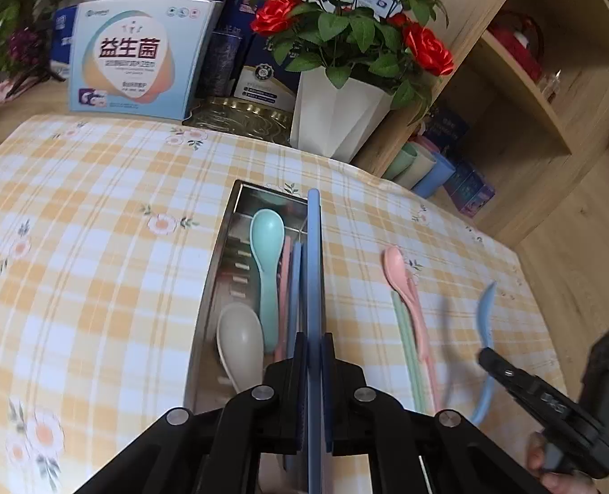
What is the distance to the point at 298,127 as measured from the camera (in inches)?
17.79

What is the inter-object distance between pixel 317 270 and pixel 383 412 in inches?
3.74

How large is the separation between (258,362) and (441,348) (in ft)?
0.760

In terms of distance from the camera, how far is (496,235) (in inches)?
24.11

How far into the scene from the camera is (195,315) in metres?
0.212

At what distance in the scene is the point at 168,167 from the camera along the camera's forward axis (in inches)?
12.27

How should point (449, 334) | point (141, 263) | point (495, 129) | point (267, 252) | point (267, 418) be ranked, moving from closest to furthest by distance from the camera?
point (267, 418)
point (141, 263)
point (267, 252)
point (449, 334)
point (495, 129)

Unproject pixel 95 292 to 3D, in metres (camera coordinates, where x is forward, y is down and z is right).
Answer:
(0.183, 0.034, -0.178)

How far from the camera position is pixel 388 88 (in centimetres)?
32.7

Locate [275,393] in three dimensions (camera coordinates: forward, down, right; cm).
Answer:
(7.6, 4.5, -0.9)

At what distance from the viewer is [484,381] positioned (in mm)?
284

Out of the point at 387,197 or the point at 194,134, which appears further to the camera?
the point at 387,197

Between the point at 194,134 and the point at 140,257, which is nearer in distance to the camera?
the point at 140,257

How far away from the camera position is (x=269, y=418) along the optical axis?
0.070 metres

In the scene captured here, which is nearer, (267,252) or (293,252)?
(267,252)

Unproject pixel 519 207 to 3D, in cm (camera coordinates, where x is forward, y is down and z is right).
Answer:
(55.0, -11.5, 55.3)

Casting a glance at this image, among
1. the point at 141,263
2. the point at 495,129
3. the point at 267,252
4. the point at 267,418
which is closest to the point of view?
the point at 267,418

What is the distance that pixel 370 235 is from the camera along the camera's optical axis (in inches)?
14.93

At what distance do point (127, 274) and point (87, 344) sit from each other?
0.073 m

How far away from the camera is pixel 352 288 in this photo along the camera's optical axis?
0.989 ft

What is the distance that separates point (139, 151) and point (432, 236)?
1.614 ft

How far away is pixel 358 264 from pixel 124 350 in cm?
26.7

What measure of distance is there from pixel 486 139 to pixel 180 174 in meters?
0.833
